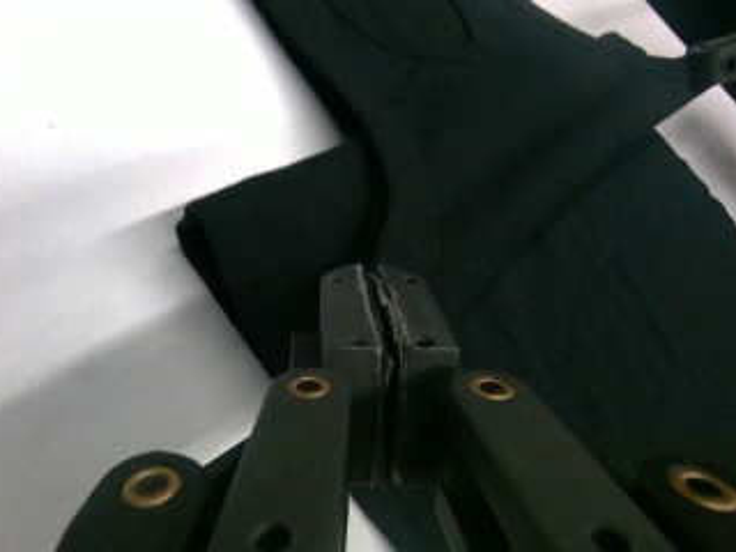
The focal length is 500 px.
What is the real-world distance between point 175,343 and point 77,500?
1.60 inches

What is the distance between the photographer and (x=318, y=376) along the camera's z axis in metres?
0.074

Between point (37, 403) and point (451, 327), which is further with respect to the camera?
point (451, 327)

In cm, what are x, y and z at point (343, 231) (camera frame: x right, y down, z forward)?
(-0.8, -1.5, 16.2)

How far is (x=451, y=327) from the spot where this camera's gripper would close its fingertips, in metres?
0.070

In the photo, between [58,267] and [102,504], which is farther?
[58,267]

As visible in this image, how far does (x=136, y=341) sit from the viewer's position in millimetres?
119

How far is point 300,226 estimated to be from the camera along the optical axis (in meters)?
0.150

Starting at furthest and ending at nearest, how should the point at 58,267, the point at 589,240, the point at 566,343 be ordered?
the point at 589,240, the point at 566,343, the point at 58,267

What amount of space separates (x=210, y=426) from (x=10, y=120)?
97 mm

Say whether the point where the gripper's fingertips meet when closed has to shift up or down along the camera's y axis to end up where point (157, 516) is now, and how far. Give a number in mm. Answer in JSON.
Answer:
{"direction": "down", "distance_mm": 17}

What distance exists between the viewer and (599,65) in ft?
1.058

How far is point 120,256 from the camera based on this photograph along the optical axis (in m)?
0.126

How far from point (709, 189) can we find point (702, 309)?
13.4 cm

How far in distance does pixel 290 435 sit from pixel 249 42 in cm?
17.0

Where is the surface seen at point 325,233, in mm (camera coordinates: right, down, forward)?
(-14, -13, 157)

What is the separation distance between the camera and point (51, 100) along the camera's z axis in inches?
5.23

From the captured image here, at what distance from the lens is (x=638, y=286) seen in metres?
0.264

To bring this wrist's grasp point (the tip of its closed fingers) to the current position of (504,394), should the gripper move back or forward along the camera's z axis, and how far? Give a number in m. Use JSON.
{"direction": "back", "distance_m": 0.041}

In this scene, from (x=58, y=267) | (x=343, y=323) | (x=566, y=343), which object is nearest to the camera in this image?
(x=343, y=323)

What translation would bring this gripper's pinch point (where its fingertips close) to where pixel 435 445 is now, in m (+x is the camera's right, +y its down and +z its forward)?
(0.011, 0.020, -0.033)

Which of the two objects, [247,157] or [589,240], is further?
[589,240]

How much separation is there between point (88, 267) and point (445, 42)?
0.209 meters

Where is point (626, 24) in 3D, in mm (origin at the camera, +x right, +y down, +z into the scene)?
(221, -217, 448)

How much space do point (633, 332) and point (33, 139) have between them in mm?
250

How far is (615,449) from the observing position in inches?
7.87

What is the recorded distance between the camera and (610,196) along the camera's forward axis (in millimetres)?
291
